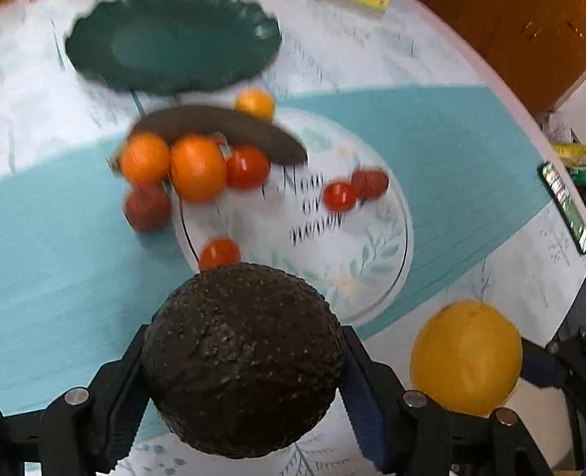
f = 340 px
[INFO] lens-to-spot at pixel <239, 50> distance (cm): 32.4
[INFO] point-to-point distance the spot at pixel <420, 160>–the spot at pixel <60, 24> (cm): 48.1
[INFO] the spot at pixel <83, 16> distance from viewpoint (cm): 27.0
